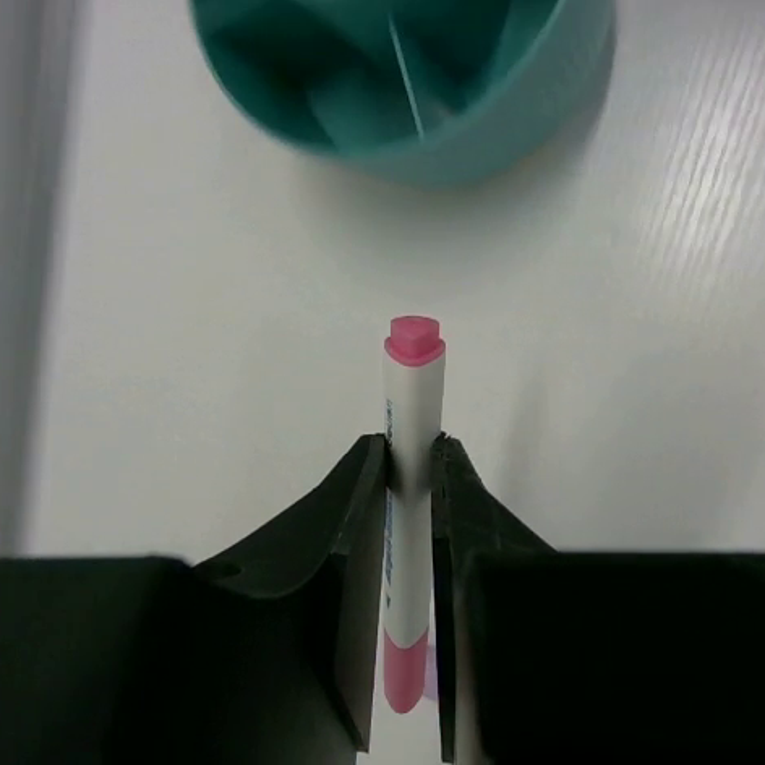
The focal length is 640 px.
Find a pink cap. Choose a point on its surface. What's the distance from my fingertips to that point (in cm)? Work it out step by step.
Where the fingertips would meet: at (406, 455), depth ≈ 14.9 cm
Pink cap: at (414, 344), depth ≈ 13.0 cm
Forward = object depth - fingertip depth = 13.0 - 14.9 = -1.9 cm
Right of the fingertips ≈ 0.2 cm
Down from the fingertips ≈ -2.5 cm
Straight-line distance = √(forward² + right² + down²) = √((-1.9)² + 0.2² + (-2.5)²) = 3.1 cm
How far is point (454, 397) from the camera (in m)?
0.319
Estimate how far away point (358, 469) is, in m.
0.121
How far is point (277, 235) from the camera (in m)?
0.350
